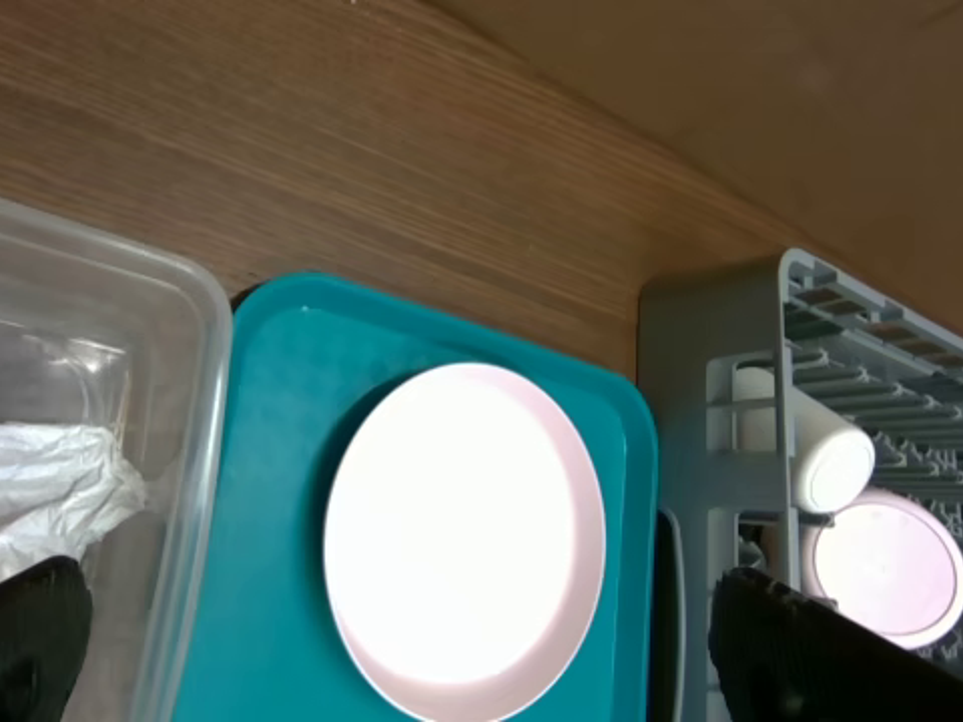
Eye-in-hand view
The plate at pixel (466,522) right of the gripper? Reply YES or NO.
YES
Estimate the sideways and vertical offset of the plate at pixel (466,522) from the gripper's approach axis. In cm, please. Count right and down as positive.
(3.6, 17.0)
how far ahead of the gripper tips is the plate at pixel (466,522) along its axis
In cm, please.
21.9
